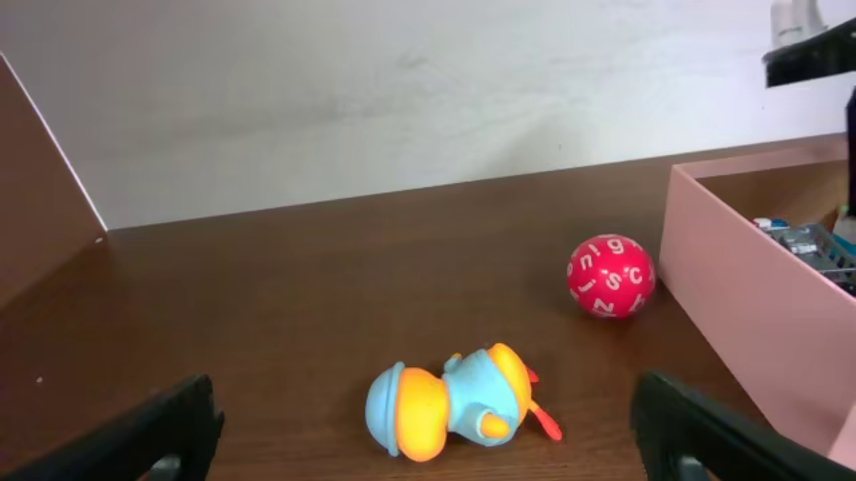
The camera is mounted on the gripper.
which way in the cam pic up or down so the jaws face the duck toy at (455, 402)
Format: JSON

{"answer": "down"}

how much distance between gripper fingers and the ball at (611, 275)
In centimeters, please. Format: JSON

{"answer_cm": 26}

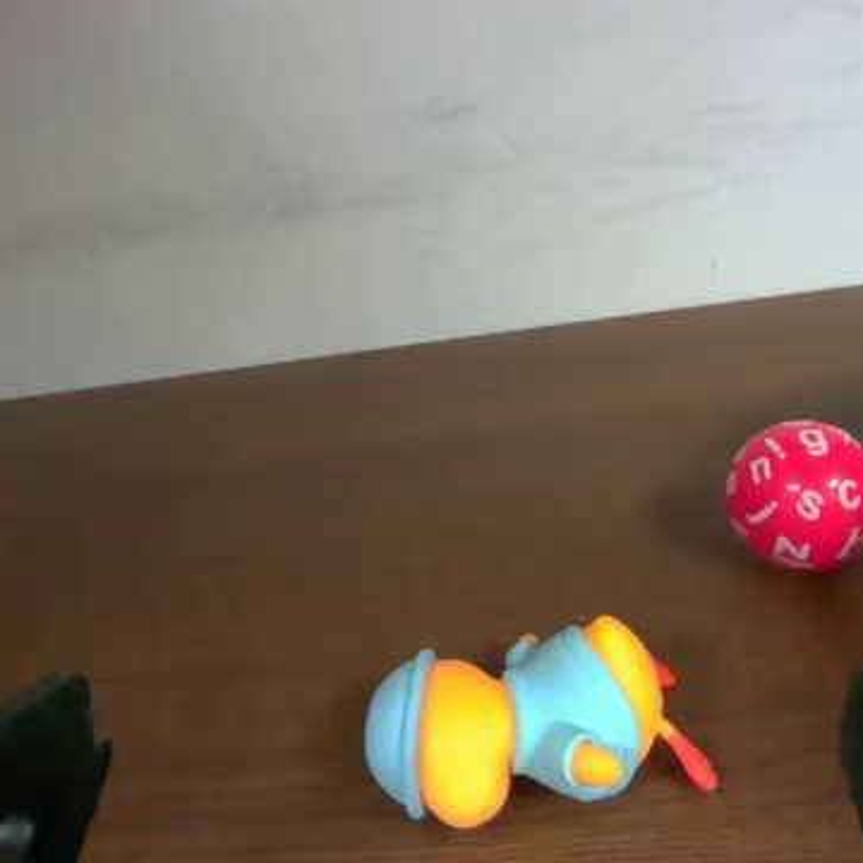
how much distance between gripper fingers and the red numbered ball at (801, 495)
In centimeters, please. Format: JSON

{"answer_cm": 26}

